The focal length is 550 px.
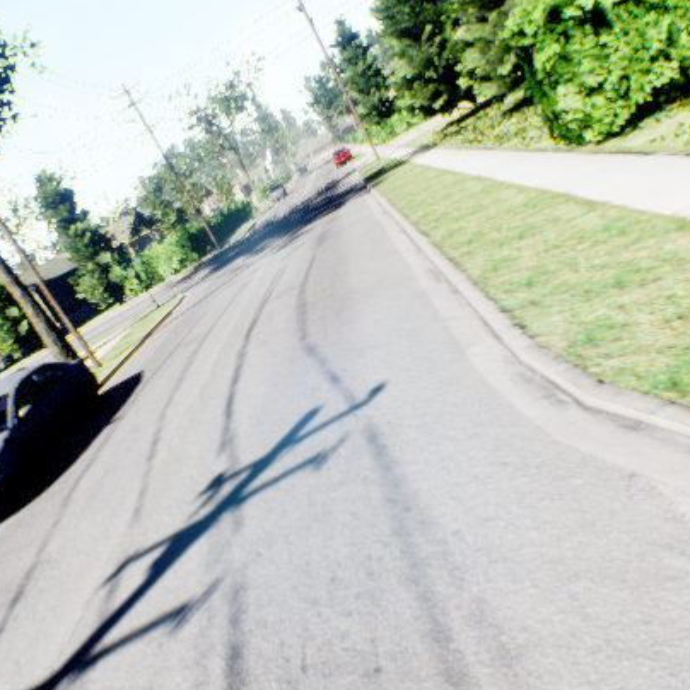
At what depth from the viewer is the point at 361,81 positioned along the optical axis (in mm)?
51928

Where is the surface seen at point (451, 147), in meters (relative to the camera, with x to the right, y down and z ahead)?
(3.91, -7.48, 20.80)

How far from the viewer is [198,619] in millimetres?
3968

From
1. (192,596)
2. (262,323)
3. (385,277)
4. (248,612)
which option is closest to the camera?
(248,612)

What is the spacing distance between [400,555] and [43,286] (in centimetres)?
1538

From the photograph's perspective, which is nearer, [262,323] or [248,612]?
[248,612]

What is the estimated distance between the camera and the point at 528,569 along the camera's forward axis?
3110 mm

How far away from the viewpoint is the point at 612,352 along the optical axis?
4341 millimetres

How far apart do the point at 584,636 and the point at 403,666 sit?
0.87 metres

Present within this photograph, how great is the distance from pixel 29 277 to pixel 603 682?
171 feet

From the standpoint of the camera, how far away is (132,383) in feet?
40.7

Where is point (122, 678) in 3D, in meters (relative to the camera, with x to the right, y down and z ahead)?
(-1.56, 2.31, 3.78)

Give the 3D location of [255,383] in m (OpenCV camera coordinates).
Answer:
(-1.36, 0.55, 8.03)

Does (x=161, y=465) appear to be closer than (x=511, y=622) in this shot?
No

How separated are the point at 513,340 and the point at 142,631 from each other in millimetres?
3933

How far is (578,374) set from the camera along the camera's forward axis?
4.29m

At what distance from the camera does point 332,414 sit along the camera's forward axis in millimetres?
5925

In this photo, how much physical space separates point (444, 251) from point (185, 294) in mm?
16837

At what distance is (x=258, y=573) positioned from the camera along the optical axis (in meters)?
4.13

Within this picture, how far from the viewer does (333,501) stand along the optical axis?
177 inches

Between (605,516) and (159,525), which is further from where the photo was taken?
(159,525)

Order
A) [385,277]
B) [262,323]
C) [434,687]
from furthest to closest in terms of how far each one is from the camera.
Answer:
[262,323], [385,277], [434,687]

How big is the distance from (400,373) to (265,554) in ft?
8.17
